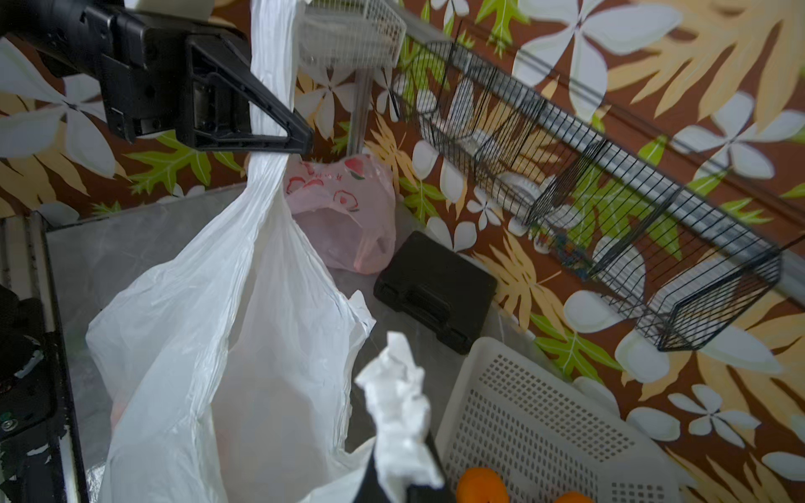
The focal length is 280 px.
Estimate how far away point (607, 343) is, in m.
0.55
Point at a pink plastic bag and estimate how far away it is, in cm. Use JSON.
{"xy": [339, 196], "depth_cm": 59.3}
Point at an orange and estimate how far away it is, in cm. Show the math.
Location: (482, 488)
Endpoints: (458, 485), (505, 485)
Span in pixels = 505 - 458 = 47 px
Real span: about 6.7 cm
Distance = focal length * real span / span in pixels = 280 * 6.7 / 47 = 39.9 cm
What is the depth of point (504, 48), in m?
0.51
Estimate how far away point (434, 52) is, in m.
0.59
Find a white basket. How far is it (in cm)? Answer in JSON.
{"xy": [521, 425], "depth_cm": 52.0}
